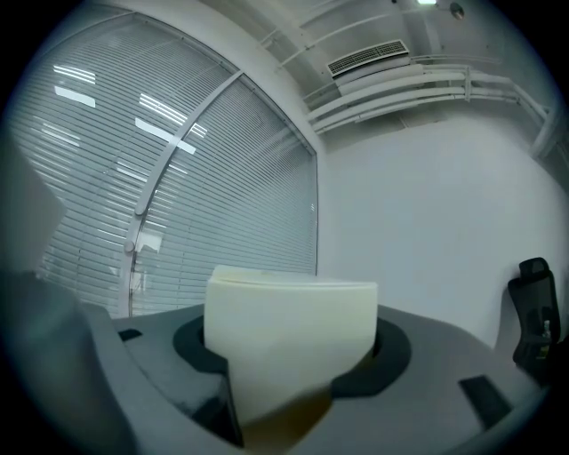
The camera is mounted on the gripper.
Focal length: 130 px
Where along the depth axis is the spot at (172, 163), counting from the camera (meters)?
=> 0.365 meters
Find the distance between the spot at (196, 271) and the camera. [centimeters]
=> 41.1 centimeters
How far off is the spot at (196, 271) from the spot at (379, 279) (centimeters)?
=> 110.3 centimeters
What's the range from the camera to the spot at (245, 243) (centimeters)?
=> 59.3 centimeters
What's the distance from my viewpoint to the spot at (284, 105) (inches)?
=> 38.9 inches
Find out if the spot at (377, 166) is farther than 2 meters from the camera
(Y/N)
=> N
